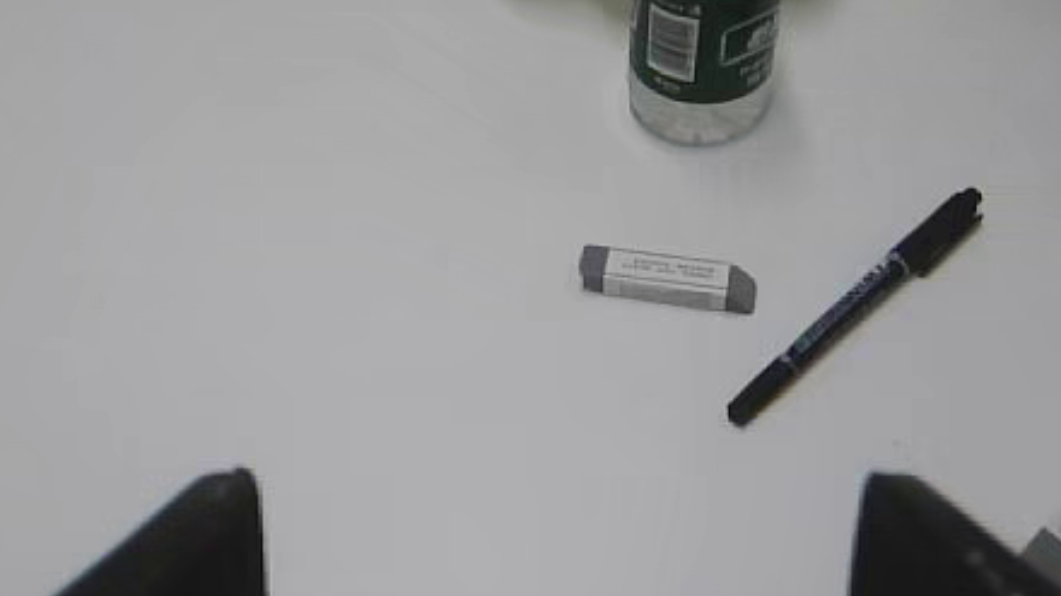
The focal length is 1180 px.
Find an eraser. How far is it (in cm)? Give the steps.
Position in the image: (700, 283)
Opposite edges: (579, 266), (756, 292)
Size in pixels = √((756 - 579)² + (292 - 266)²) = 179 px
Actual size ≈ 6.5 cm
Distance = focal length × actual size / size in pixels = 1180 × 6.5 / 179 = 42.8 cm
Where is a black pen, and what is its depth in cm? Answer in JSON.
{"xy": [924, 247], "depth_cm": 44.0}
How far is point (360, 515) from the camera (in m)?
0.39
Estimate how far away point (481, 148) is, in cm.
49.6
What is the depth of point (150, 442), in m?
0.41
